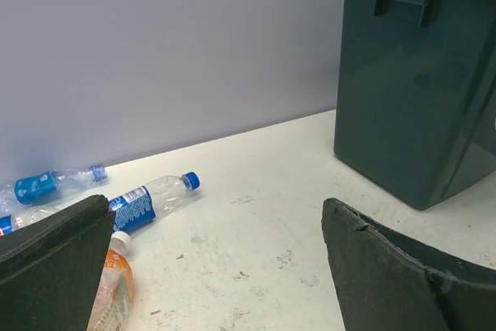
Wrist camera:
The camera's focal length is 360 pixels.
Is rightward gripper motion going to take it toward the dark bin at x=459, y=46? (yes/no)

yes

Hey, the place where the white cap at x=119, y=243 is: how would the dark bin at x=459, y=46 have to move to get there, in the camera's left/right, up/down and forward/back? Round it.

left by 43 centimeters / down by 25 centimeters / forward by 7 centimeters

